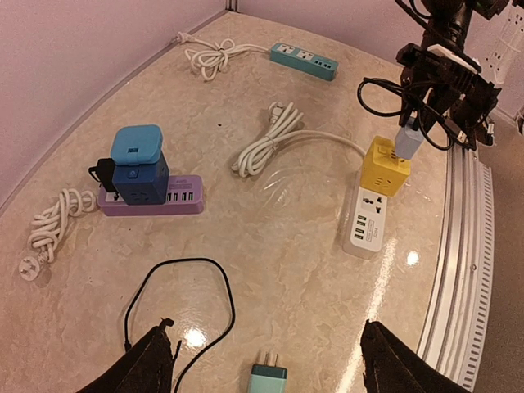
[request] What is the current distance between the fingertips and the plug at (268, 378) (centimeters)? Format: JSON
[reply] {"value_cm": 24.3}
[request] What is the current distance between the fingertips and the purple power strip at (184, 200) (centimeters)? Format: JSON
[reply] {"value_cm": 32.0}
